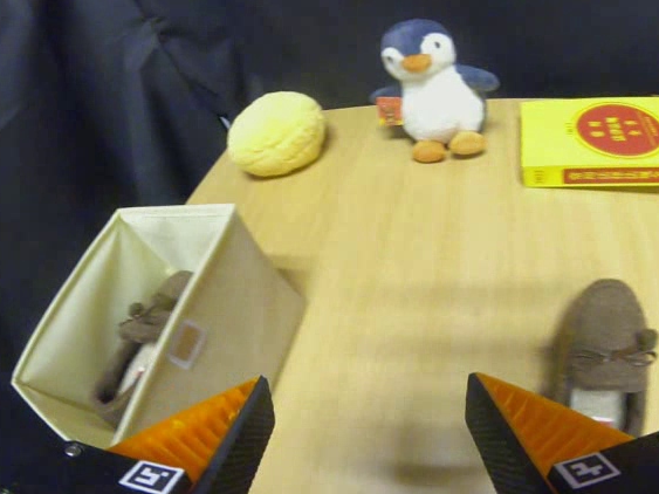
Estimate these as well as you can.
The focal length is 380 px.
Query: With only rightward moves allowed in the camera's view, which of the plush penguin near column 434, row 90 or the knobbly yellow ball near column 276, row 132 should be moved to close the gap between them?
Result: the knobbly yellow ball
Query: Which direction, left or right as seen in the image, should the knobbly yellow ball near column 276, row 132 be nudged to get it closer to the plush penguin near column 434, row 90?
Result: right
